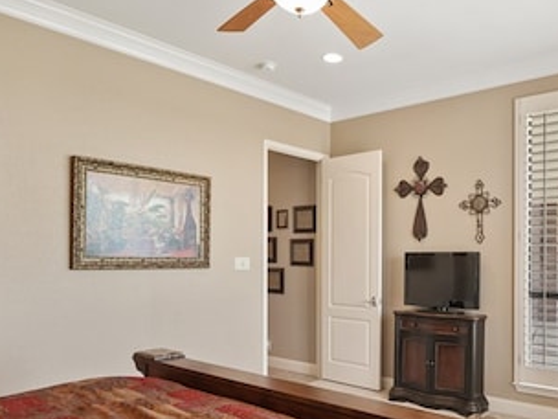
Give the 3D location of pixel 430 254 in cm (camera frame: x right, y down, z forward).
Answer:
(135, 40, 413)

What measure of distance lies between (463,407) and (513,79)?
2.75m

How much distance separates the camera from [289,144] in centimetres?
497

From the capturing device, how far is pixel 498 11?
307cm

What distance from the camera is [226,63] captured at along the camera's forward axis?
14.3 ft

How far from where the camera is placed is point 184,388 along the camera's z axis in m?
2.10

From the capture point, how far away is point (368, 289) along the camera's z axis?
4.60 m

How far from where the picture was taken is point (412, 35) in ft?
11.6

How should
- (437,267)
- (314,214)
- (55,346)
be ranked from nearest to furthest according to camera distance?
(55,346), (437,267), (314,214)

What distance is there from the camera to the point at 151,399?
6.32ft

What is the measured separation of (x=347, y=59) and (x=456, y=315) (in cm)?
224

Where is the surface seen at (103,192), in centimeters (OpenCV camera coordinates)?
(-114, -9, 375)

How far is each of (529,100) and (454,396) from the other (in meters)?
2.51

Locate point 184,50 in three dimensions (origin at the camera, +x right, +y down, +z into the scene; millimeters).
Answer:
(-650, -1178, 4164)

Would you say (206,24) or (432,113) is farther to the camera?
(432,113)

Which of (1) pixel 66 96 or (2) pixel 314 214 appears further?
(2) pixel 314 214

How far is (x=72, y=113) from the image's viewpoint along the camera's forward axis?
3.70 meters

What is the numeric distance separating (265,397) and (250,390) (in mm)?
89

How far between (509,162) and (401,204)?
114cm

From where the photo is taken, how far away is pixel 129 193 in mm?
3871

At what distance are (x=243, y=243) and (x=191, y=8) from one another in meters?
1.88

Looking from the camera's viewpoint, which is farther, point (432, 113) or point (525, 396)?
point (432, 113)

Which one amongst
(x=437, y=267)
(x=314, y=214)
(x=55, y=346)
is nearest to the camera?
(x=55, y=346)
